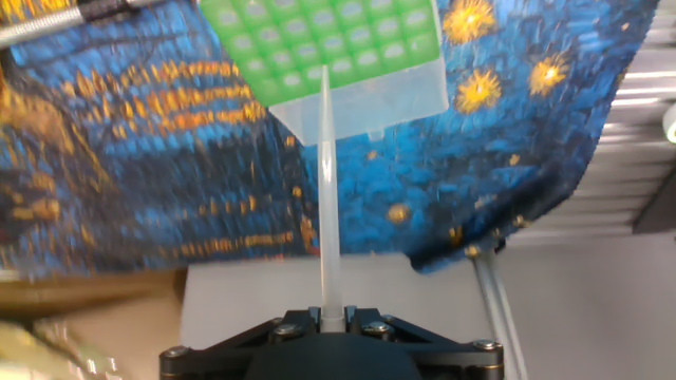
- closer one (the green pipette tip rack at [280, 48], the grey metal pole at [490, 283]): The green pipette tip rack
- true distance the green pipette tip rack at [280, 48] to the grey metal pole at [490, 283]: 21.8 inches
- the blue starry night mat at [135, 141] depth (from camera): 21.1 inches
